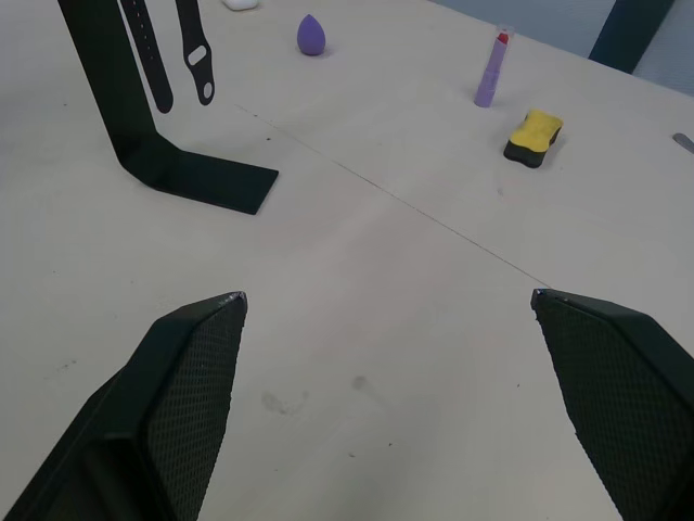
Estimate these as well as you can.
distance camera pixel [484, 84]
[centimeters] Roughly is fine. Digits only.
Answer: 45
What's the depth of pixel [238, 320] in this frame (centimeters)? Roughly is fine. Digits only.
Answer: 10
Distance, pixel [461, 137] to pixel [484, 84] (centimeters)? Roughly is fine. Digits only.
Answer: 7
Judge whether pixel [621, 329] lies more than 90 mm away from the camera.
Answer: Nope
